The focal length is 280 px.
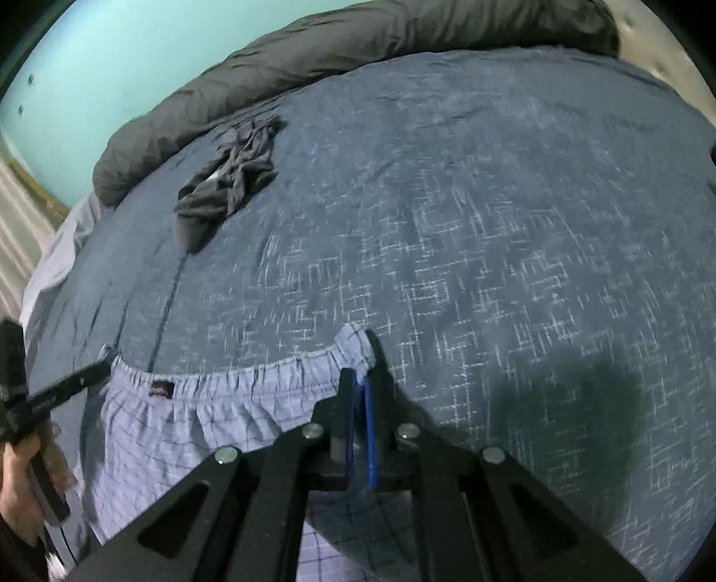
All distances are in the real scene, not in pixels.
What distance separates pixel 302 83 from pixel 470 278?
2.092ft

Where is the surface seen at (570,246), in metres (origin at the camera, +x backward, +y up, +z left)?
(-0.118, 0.034, -0.118)

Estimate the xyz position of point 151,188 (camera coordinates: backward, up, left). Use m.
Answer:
(-0.510, 0.305, 0.525)

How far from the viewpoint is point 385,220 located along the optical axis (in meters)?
0.173

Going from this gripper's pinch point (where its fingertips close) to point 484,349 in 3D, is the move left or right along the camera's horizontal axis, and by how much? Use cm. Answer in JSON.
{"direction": "right", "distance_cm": 5.5}

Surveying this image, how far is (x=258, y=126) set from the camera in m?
0.343

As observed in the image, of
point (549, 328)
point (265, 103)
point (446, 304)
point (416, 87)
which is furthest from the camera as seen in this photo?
point (265, 103)

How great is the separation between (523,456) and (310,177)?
26.3 cm

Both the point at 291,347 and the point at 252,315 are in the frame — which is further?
the point at 252,315

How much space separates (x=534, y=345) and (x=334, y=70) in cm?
66.0

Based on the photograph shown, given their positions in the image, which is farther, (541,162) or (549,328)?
(541,162)

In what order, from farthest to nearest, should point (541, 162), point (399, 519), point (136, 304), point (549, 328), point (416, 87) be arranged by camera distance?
1. point (416, 87)
2. point (136, 304)
3. point (541, 162)
4. point (549, 328)
5. point (399, 519)

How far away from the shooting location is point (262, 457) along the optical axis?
0.069m

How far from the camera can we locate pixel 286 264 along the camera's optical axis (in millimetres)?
182

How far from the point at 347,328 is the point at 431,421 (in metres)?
0.061

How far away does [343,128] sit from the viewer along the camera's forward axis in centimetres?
28.0

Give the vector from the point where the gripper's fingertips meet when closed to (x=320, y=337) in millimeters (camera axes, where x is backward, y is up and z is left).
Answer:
(-16, 21, 21)

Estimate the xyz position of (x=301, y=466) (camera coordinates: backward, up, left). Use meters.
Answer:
(-0.064, -0.042, 0.015)

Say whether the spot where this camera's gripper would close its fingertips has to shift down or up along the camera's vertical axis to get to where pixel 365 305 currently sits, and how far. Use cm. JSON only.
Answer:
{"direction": "up", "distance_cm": 3.8}

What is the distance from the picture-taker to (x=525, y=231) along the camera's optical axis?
13.3 cm

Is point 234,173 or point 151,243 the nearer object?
point 234,173

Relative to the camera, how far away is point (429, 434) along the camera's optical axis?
0.074 metres

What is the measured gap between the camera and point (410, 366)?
0.401ft

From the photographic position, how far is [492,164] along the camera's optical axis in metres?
0.169

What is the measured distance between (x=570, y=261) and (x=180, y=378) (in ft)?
0.836

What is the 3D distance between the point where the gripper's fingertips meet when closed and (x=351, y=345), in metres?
0.019

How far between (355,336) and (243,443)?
8.1 centimetres
